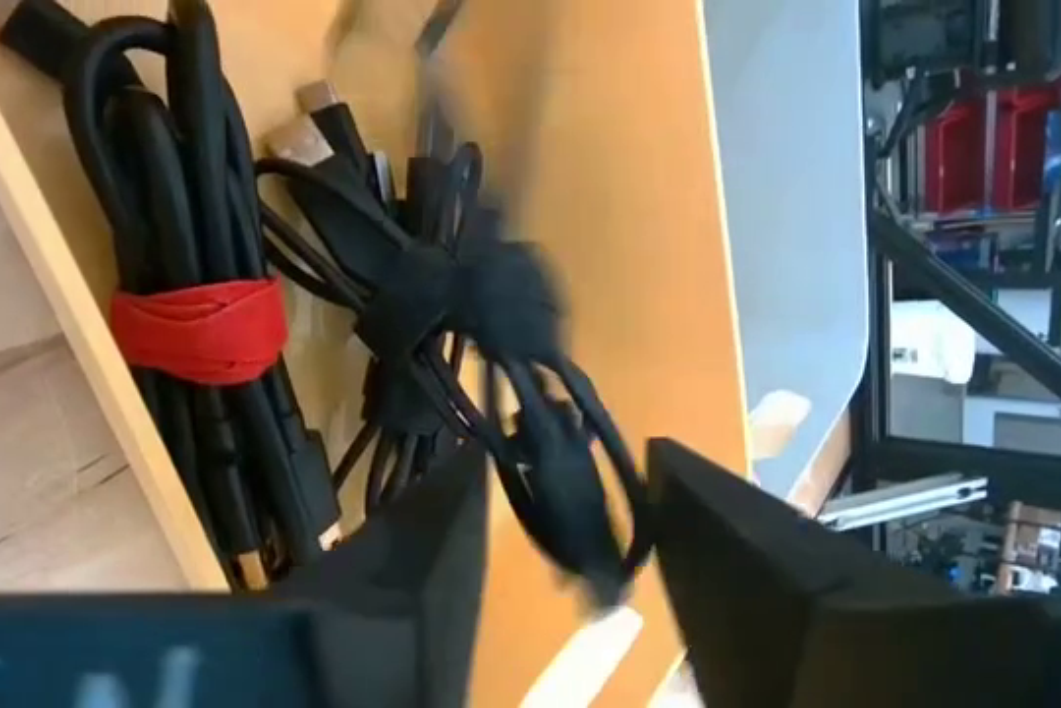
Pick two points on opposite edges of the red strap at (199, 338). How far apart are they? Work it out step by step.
Physical span ~ 1.7 cm
Opposite edges: (195, 289), (203, 383)
Span in pixels = sqrt((203 - 195)**2 + (383 - 289)**2) = 94 px
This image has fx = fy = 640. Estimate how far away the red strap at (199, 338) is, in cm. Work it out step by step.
Distance from the camera = focal length * physical span / span in pixels = 640 * 1.7 / 94 = 11.6 cm
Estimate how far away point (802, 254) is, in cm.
28.6
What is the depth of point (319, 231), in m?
0.146
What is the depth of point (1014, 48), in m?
0.437
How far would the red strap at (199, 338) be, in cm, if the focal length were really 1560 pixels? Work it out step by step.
Distance from the camera = focal length * physical span / span in pixels = 1560 * 1.7 / 94 = 28.2 cm
